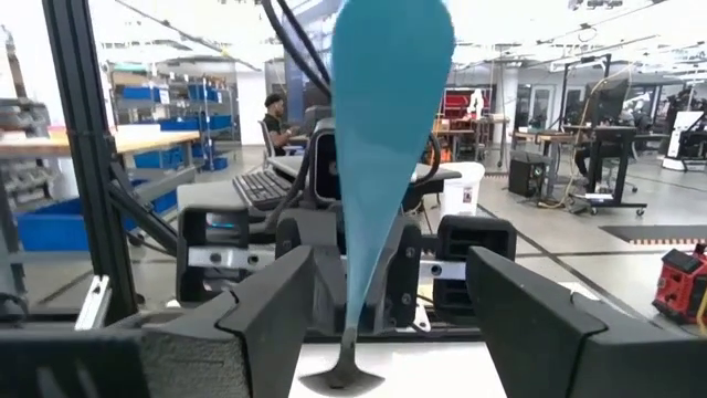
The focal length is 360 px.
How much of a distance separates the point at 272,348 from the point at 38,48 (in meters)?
4.590

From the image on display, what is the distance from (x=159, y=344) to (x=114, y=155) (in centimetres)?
52.3

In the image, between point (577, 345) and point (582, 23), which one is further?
point (582, 23)

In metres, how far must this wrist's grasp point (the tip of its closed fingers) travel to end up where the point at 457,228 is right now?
0.100

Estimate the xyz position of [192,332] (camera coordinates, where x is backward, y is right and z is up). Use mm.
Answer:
(-58, -27, -21)

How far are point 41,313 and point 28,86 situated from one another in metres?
3.959

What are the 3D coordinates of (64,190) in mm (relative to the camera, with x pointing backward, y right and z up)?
(-3477, -2893, 95)

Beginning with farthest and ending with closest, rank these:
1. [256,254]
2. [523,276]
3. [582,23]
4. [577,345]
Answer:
[582,23] → [256,254] → [523,276] → [577,345]

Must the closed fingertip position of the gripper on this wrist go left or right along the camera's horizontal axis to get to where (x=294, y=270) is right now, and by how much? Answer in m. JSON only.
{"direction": "left", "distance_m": 0.026}

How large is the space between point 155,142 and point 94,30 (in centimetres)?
222.5

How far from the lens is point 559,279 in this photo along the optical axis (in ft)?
8.122

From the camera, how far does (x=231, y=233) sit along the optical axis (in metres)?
0.200

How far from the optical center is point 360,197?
8.8 cm

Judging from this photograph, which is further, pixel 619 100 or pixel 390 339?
pixel 619 100

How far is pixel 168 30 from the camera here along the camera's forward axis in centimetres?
475.3

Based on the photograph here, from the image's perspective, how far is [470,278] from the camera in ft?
0.341

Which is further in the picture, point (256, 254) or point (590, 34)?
point (590, 34)

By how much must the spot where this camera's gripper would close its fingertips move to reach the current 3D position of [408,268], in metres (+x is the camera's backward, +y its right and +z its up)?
(-0.068, 0.014, -0.015)

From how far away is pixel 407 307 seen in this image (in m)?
0.173

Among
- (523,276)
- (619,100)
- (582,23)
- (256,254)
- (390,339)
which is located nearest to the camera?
(523,276)

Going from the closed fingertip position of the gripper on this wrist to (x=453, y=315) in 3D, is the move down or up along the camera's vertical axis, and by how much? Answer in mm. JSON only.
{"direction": "down", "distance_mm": 49}

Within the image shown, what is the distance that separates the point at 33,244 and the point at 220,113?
3414mm

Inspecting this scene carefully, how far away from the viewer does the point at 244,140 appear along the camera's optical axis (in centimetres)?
512.8

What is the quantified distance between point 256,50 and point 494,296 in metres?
5.444

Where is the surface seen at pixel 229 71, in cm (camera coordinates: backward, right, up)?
(-498.1, -180.5, 180.9)

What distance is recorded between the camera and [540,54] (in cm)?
499.7

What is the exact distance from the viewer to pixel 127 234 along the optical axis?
49.9cm
